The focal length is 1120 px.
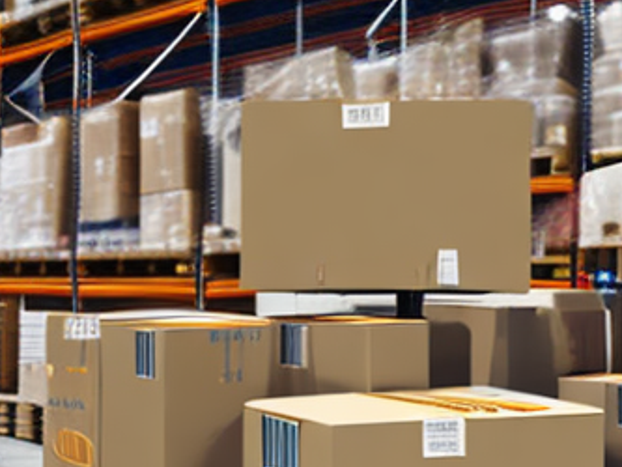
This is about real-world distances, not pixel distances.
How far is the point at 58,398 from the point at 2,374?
257 cm

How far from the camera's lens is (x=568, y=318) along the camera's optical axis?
2904 millimetres

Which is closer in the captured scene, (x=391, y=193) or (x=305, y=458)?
(x=305, y=458)

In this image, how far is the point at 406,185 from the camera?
266 centimetres

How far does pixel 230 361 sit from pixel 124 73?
3.19 meters

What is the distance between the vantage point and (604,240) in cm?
332

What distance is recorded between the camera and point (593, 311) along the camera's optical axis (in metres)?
2.93

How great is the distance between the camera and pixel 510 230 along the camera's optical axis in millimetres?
2668

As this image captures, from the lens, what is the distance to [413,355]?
2.63m

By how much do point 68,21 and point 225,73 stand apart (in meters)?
1.17

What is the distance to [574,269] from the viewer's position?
356cm

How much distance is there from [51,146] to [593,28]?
2871mm

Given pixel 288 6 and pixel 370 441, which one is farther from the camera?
pixel 288 6

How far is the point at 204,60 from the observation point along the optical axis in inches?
209

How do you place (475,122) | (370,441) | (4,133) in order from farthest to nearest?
(4,133), (475,122), (370,441)

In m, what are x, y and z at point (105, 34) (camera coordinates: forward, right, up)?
(5.39, -0.96, 0.94)

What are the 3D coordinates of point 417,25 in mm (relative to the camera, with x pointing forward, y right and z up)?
(4197, 399, 777)

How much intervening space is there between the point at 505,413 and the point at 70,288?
3.65 metres

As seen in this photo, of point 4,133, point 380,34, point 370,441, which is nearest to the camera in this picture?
point 370,441

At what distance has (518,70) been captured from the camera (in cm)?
367

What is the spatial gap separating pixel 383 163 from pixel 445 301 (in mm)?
760

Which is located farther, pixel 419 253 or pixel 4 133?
pixel 4 133

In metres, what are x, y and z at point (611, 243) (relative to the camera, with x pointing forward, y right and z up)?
(3.28, 0.89, -0.03)
